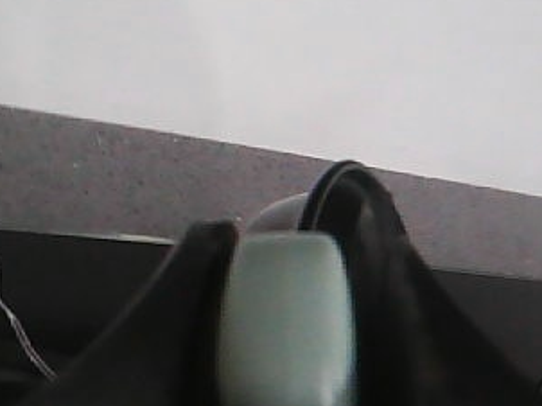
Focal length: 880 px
[INFO] further back: the spot at pixel 78,302 or the spot at pixel 393,257: spot at pixel 78,302
[INFO] camera depth of the spot at pixel 124,284 (m): 0.50
[INFO] greater camera distance (the spot at pixel 444,22, the spot at pixel 359,223): spot at pixel 444,22
[INFO] estimated 3D distance, the spot at pixel 383,261 to the spot at pixel 124,284 (m): 0.41
[INFO] the spot at pixel 88,18 depth estimate (m): 0.51
[INFO] the spot at pixel 383,261 camera distance (m): 0.10
